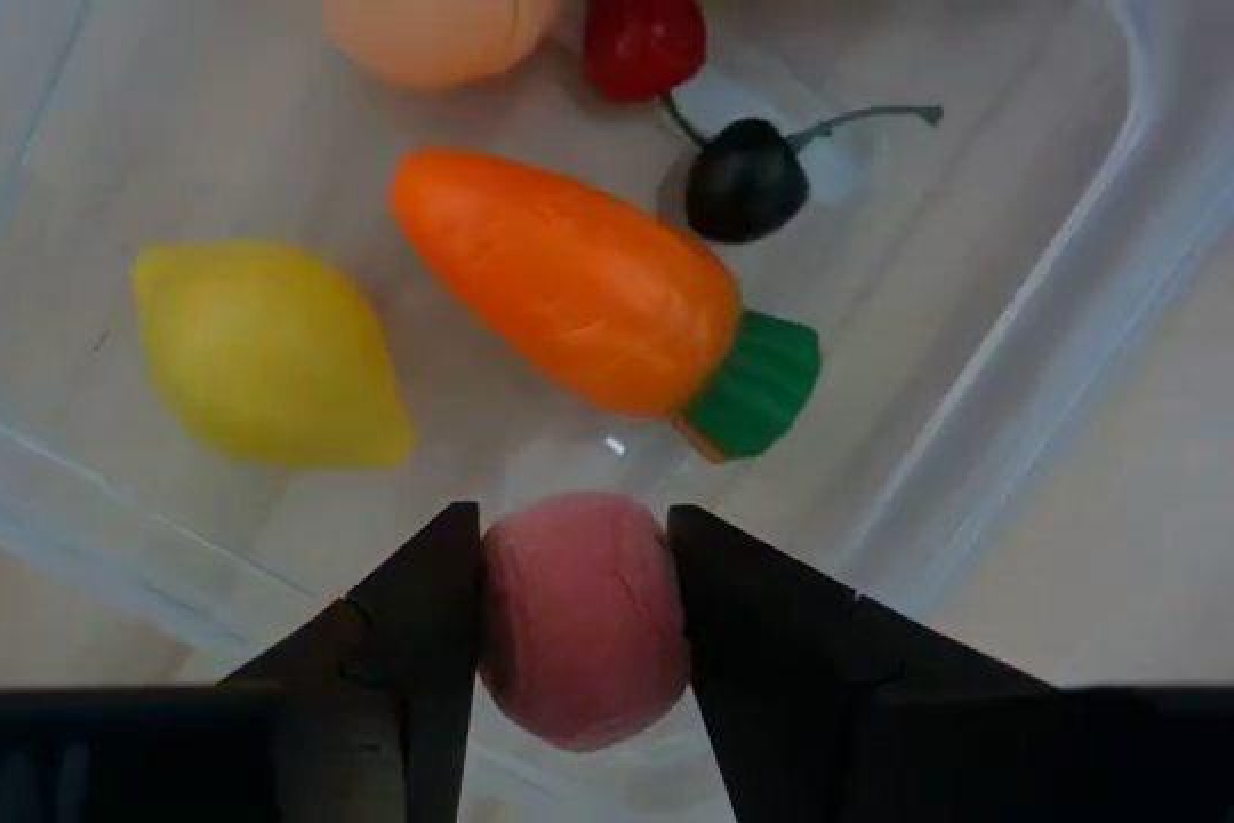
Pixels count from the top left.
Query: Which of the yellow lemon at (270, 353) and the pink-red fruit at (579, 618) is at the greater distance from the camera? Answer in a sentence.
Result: Of the yellow lemon at (270, 353) and the pink-red fruit at (579, 618), the one farther from the camera is the yellow lemon.
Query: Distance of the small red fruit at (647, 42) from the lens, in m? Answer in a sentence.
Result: The estimated depth of the small red fruit at (647, 42) from the camera is 0.139 metres.
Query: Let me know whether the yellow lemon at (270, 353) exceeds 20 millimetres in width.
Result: yes
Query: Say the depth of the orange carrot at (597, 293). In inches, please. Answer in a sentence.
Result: The distance from the camera to the orange carrot at (597, 293) is 4.9 inches.
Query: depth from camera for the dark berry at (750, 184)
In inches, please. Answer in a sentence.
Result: From the viewpoint of this photo, the dark berry at (750, 184) is 5.5 inches away.
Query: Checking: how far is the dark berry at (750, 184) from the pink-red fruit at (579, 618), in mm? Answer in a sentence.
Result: distance from the dark berry at (750, 184) to the pink-red fruit at (579, 618) is roughly 94 millimetres
